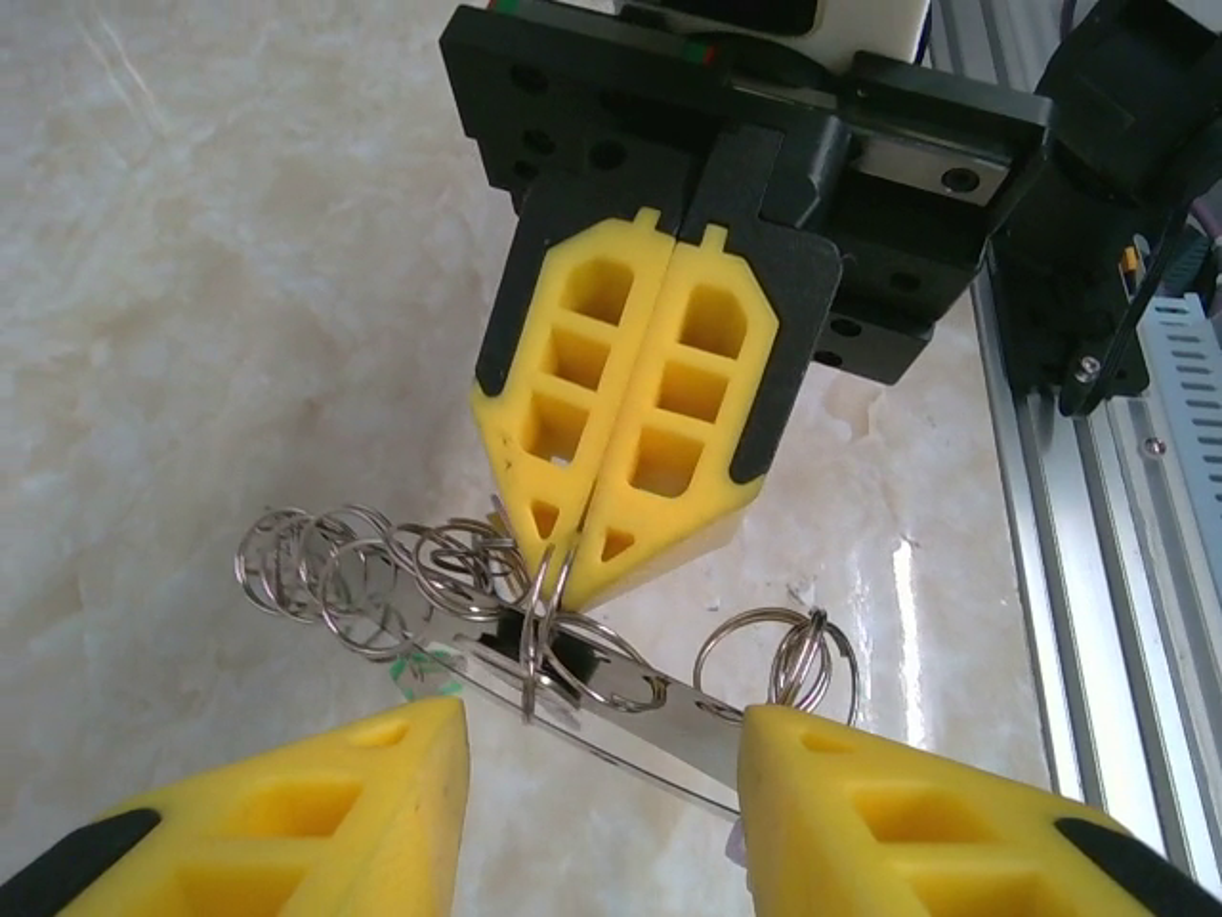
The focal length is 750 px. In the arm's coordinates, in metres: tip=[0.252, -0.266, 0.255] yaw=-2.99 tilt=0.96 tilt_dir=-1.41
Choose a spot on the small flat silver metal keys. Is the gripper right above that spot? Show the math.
Small flat silver metal keys: pixel (650, 717)
Spot straight below the gripper: (605, 834)
Offset right in the image ≈ 0.007 m
Offset up in the image ≈ 0.008 m
Image right, in the arm's axes = (cos(yaw), sin(yaw)) = (cos(-2.99), sin(-2.99)) = (-0.989, -0.151)
Image up, in the arm's axes = (-sin(yaw), cos(yaw)) = (0.151, -0.989)
Move = offset right × image right + offset up × image up = 0.007 × (-0.989, -0.151) + 0.008 × (0.151, -0.989) = (-0.006, -0.009) m
Goal = tip + move = (0.252, -0.266) + (-0.006, -0.009) = (0.246, -0.275) m
Length of the move = √((-0.006)² + (-0.009)²) = 0.011 m
Lined up (within 0.02 m)? 0.011 < 0.02, so yes
